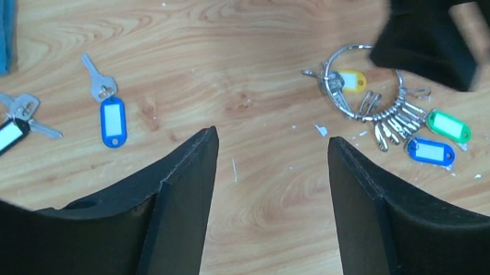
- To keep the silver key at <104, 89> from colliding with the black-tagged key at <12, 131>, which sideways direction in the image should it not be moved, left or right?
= left
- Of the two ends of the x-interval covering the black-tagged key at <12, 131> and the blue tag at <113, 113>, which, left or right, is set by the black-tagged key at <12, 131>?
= left
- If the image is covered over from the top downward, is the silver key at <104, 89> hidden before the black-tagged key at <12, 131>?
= yes
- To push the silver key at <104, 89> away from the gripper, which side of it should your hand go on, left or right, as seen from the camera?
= right
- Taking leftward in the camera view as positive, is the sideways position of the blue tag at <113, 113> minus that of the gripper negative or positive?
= positive
